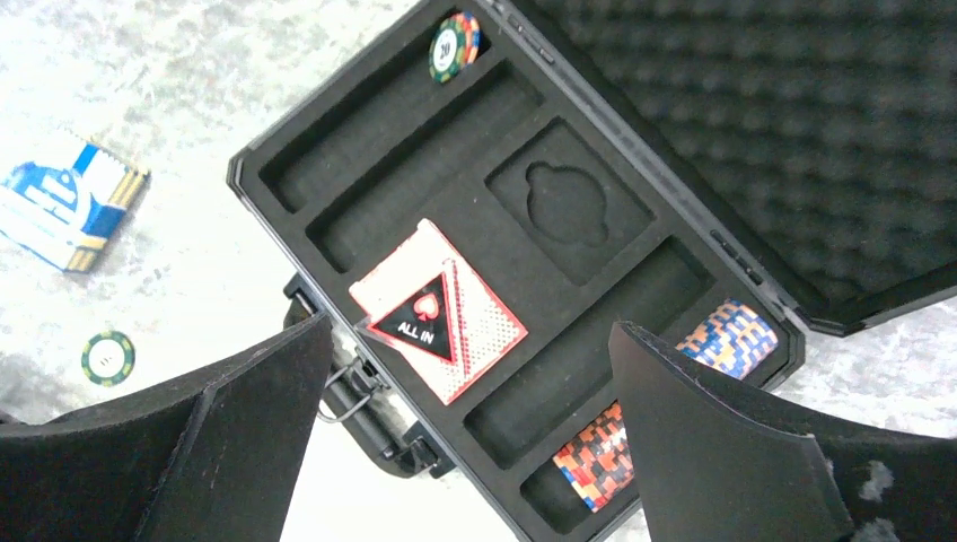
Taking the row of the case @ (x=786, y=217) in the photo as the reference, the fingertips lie below it.
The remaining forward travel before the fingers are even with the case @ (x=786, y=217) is 12.7 centimetres.
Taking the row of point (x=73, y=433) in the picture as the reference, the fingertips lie above it.
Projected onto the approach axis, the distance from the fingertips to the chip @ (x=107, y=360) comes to 10.0 centimetres.
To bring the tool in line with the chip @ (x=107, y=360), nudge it left.
